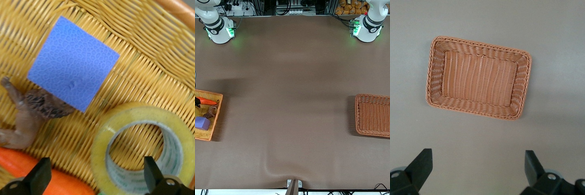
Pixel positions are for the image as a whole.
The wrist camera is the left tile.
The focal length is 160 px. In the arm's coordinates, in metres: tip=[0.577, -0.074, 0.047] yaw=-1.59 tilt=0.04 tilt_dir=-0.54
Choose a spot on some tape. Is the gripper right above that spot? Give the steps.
Tape: pixel (99, 154)
Going straight down, the gripper lands at: (97, 159)
Gap right in the image ≈ 0.002 m
Gap up in the image ≈ 0.005 m
Image right, in the arm's axes = (cos(yaw), sin(yaw)) = (cos(-1.59), sin(-1.59)) = (-0.019, -1.000)
Image up, in the arm's axes = (-sin(yaw), cos(yaw)) = (1.000, -0.019)
Move = gap right × image right + gap up × image up = 0.002 × (-0.019, -1.000) + 0.005 × (1.000, -0.019) = (0.005, -0.002) m
New position = tip + move = (0.577, -0.074) + (0.005, -0.002) = (0.582, -0.076) m
Distance to move = √(0.005² + (-0.002)²) = 0.005 m
Lined up (within 0.02 m)? 0.005 < 0.02, so yes
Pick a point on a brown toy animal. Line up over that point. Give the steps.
Brown toy animal: pixel (24, 121)
Going straight down, the gripper lands at: (97, 159)
Gap right in the image ≈ -0.080 m
Gap up in the image ≈ 0.037 m
Image right, in the arm's axes = (cos(yaw), sin(yaw)) = (cos(-1.59), sin(-1.59)) = (-0.019, -1.000)
Image up, in the arm's axes = (-sin(yaw), cos(yaw)) = (1.000, -0.019)
Move = gap right × image right + gap up × image up = -0.080 × (-0.019, -1.000) + 0.037 × (1.000, -0.019) = (0.039, 0.079) m
New position = tip + move = (0.577, -0.074) + (0.039, 0.079) = (0.616, 0.005) m
Distance to move = √(0.039² + 0.079²) = 0.088 m
Lined up to begin with (within 0.02 m)? 0.088 ≥ 0.02, so no
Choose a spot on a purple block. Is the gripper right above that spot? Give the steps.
Purple block: pixel (72, 62)
Going straight down, the gripper lands at: (97, 159)
Gap right in the image ≈ -0.019 m
Gap up in the image ≈ 0.094 m
Image right, in the arm's axes = (cos(yaw), sin(yaw)) = (cos(-1.59), sin(-1.59)) = (-0.019, -1.000)
Image up, in the arm's axes = (-sin(yaw), cos(yaw)) = (1.000, -0.019)
Move = gap right × image right + gap up × image up = -0.019 × (-0.019, -1.000) + 0.094 × (1.000, -0.019) = (0.094, 0.017) m
New position = tip + move = (0.577, -0.074) + (0.094, 0.017) = (0.671, -0.057) m
Distance to move = √(0.094² + 0.017²) = 0.096 m
Lined up (within 0.02 m)? 0.096 ≥ 0.02, so no
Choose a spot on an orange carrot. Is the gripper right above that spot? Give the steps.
Orange carrot: pixel (66, 187)
Going straight down, the gripper lands at: (97, 159)
Gap right in the image ≈ -0.038 m
Gap up in the image ≈ -0.044 m
Image right, in the arm's axes = (cos(yaw), sin(yaw)) = (cos(-1.59), sin(-1.59)) = (-0.019, -1.000)
Image up, in the arm's axes = (-sin(yaw), cos(yaw)) = (1.000, -0.019)
Move = gap right × image right + gap up × image up = -0.038 × (-0.019, -1.000) + (-0.044) × (1.000, -0.019) = (-0.043, 0.039) m
New position = tip + move = (0.577, -0.074) + (-0.043, 0.039) = (0.534, -0.035) m
Distance to move = √((-0.043)² + 0.039²) = 0.058 m
Lined up (within 0.02 m)? 0.058 ≥ 0.02, so no
